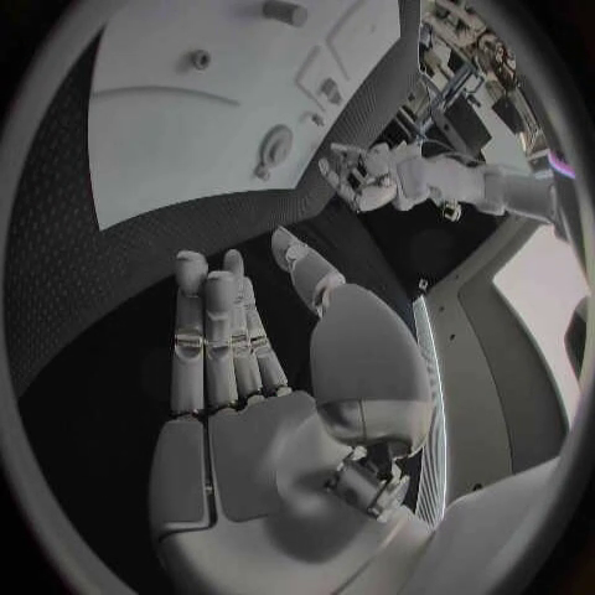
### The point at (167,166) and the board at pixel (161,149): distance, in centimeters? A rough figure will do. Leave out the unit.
2

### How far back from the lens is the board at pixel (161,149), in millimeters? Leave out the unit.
106

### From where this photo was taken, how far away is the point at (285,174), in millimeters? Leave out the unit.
311

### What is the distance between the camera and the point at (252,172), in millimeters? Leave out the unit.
237

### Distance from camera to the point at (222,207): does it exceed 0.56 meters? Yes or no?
No

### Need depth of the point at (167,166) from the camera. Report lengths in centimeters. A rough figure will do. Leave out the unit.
12

